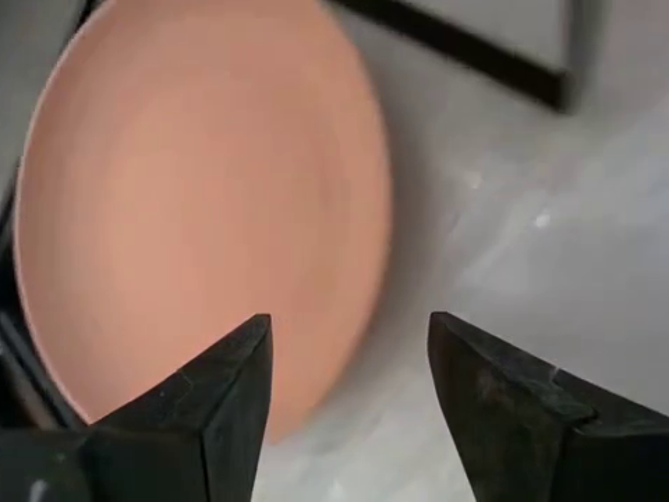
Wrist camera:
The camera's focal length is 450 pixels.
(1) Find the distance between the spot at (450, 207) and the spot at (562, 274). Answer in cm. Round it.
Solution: 4
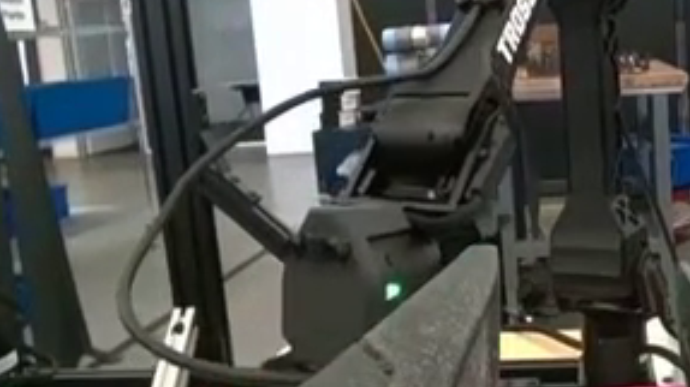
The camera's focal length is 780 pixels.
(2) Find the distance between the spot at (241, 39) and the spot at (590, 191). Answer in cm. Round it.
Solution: 475
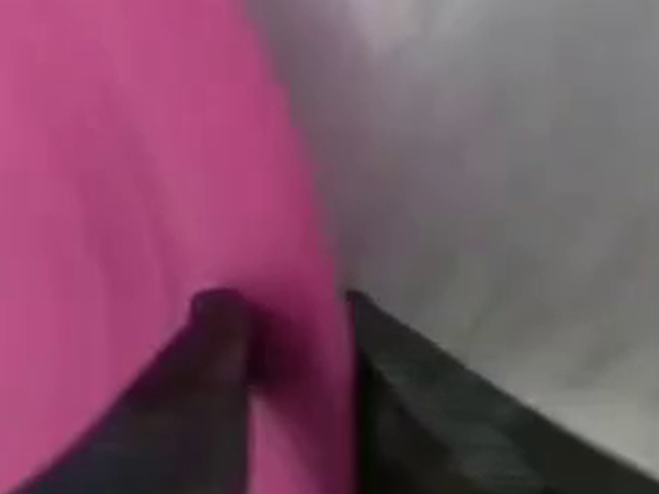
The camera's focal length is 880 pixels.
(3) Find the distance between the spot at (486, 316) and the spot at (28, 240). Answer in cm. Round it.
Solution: 6
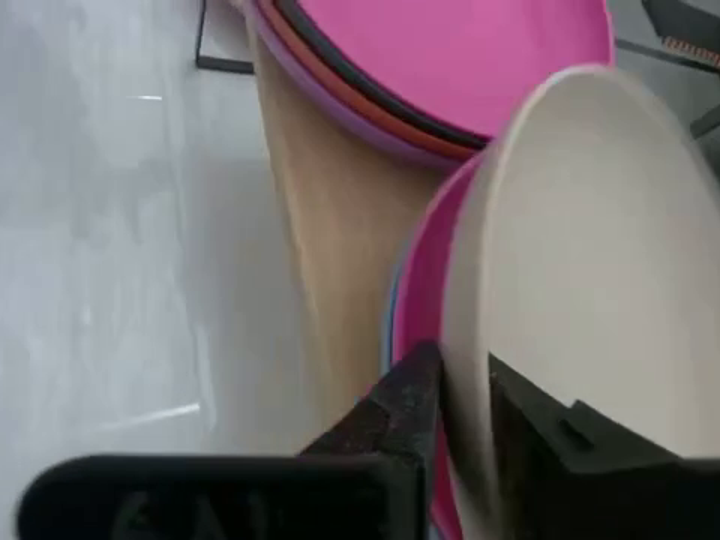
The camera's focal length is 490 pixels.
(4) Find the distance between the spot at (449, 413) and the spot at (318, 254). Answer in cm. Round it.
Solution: 12
